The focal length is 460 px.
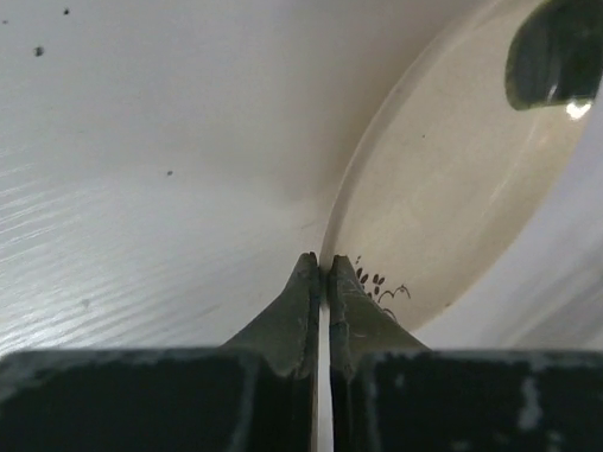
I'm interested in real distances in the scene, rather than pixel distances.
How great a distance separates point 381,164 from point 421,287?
71 mm

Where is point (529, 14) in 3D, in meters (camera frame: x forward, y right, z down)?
(0.163, 0.085, -0.079)

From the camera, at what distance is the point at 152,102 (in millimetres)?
120

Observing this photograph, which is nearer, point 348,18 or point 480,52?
point 348,18

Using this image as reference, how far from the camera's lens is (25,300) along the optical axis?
12.8cm

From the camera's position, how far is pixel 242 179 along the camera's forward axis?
0.467 ft

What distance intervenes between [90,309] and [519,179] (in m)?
0.183

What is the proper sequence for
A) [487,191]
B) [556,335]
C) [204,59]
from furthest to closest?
[556,335] → [487,191] → [204,59]

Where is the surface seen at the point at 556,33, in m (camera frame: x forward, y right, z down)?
(0.175, 0.102, -0.077)

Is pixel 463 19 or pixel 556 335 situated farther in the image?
pixel 556 335

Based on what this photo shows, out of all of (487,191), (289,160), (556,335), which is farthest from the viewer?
(556,335)

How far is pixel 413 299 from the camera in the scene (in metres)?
0.202

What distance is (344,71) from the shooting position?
0.141 metres

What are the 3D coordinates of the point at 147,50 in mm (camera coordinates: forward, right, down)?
(113, -37, -43)

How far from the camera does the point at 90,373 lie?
3.5 centimetres

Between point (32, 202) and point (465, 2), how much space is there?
14.9 cm

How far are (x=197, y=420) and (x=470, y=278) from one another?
0.657ft

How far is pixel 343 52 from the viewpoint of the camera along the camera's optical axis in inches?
5.42

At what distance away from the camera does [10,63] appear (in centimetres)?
10.1

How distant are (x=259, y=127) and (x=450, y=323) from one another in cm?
18.6

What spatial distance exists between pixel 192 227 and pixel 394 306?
0.096 meters

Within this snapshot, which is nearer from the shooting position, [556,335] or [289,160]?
[289,160]

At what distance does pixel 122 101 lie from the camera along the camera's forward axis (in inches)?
4.56
